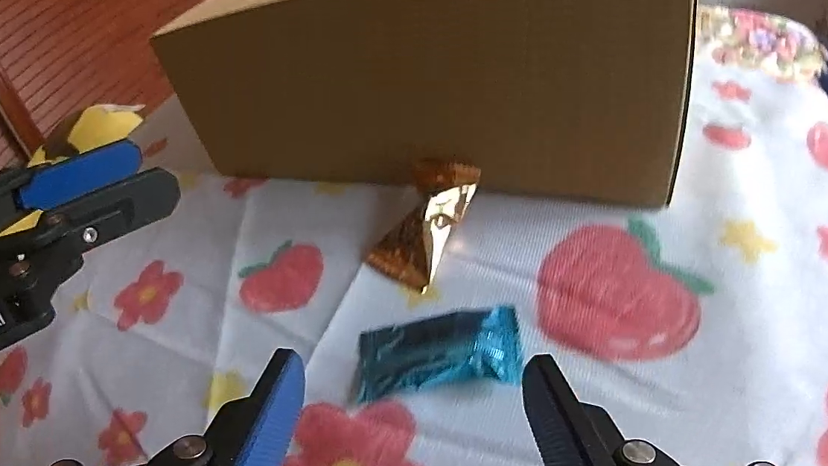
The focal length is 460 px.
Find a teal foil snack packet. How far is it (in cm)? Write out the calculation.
Location: (437, 354)
Endpoints: (356, 364), (521, 343)
Apparent size = √((521 − 356)² + (364 − 343)²) = 166 px
Real size ≈ 6.6 cm
Distance from the camera = focal length × real size ÷ apparent size = 460 × 6.6 ÷ 166 = 18.3 cm
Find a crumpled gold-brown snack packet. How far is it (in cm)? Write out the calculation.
Location: (426, 231)
Endpoints: (392, 280), (454, 162)
Apparent size = √((454 − 392)² + (280 − 162)²) = 133 px
Real size ≈ 6.5 cm
Distance from the camera = focal length × real size ÷ apparent size = 460 × 6.5 ÷ 133 = 22.5 cm
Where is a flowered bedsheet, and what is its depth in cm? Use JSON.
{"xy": [686, 417], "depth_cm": 13.2}
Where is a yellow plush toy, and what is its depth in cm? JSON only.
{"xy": [91, 130], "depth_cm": 55.8}
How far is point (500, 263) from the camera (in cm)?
20.2
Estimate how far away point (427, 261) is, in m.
0.204
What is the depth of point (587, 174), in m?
0.203
